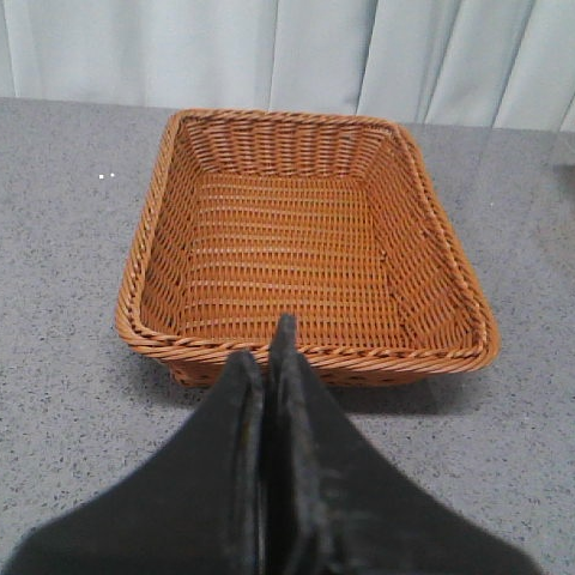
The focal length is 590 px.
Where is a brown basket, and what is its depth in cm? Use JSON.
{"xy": [308, 216], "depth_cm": 56.6}
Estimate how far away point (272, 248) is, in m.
0.520
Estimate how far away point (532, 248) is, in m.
0.575
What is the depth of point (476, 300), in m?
0.403
